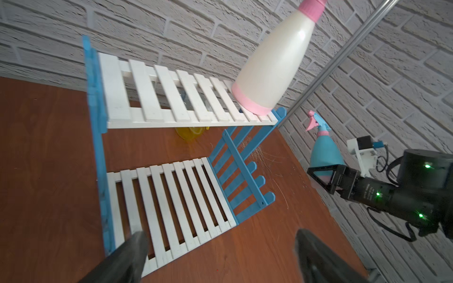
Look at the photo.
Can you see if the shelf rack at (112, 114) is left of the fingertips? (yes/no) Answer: Yes.
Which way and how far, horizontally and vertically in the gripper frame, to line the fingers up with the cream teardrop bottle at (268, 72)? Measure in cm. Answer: The gripper should go 6.8 centimetres right and 7.3 centimetres up.
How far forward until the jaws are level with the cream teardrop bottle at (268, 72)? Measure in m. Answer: Estimated 0.196 metres.
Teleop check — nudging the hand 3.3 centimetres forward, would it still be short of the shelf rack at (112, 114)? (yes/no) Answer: Yes.
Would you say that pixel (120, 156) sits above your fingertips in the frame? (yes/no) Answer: Yes.
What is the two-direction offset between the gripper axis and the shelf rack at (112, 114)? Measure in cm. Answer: To line the gripper up with the shelf rack at (112, 114) in its own frame, it should move 10.1 centimetres left and 4.7 centimetres up.
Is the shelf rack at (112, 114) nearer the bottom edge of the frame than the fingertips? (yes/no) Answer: No.
